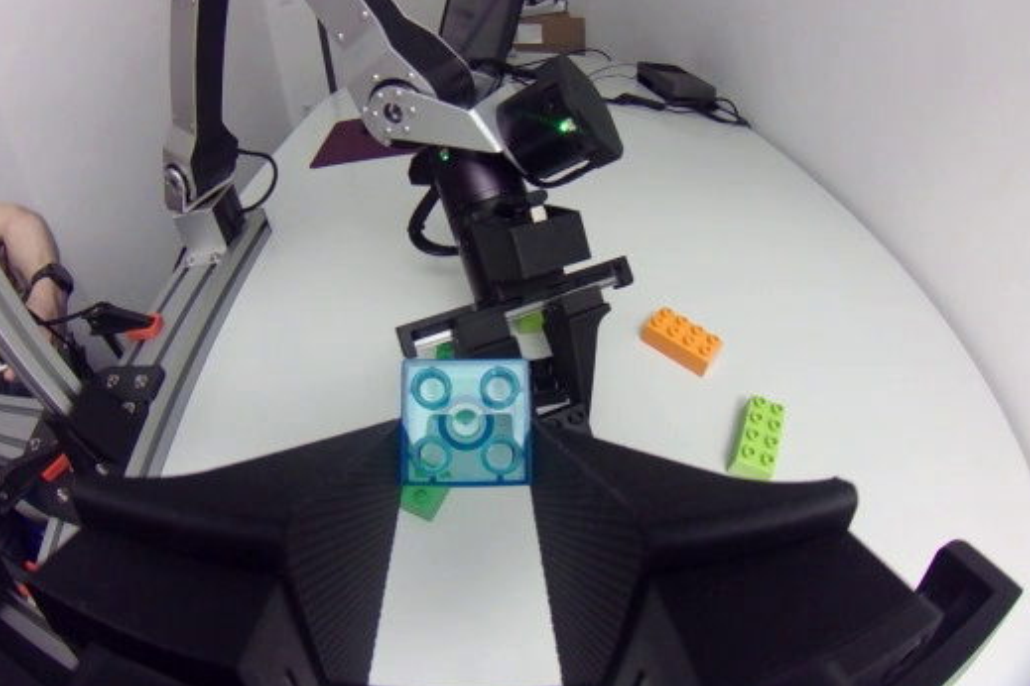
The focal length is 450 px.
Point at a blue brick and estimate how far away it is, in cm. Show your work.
Pixel: (473, 425)
Edge pixels: (466, 359), (466, 486)
Apparent size = 486 - 359 = 127 px
True size ≈ 3.1 cm
Distance = focal length · true size / apparent size = 450 · 3.1 / 127 = 11.0 cm
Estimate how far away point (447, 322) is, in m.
0.27
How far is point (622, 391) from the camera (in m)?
0.33
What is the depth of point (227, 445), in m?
0.31
